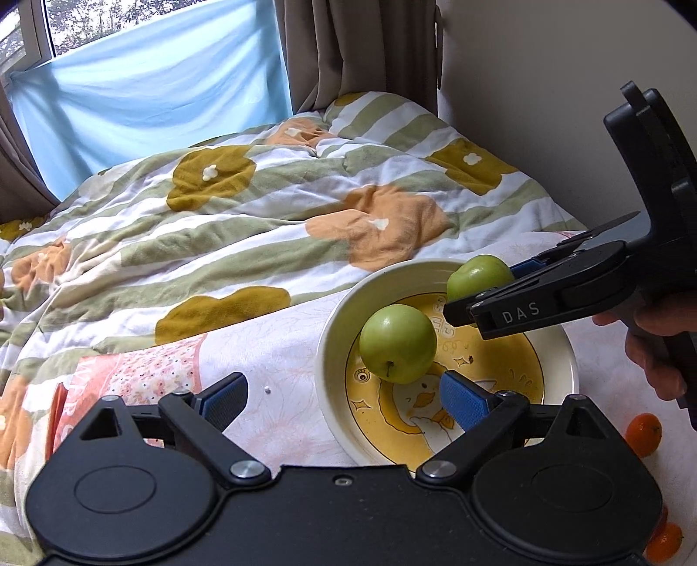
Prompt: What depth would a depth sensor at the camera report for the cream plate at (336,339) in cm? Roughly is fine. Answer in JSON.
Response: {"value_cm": 24}

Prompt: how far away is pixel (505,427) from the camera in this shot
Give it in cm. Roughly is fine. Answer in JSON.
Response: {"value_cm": 8}

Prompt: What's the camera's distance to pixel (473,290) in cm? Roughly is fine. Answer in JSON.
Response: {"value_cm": 22}

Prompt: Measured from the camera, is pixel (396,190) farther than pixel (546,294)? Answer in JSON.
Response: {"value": true}

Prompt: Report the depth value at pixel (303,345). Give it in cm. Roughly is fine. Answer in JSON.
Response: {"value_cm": 27}

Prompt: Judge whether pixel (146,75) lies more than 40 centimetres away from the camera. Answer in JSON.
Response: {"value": true}

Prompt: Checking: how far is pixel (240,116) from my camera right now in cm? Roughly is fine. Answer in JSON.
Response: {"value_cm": 114}

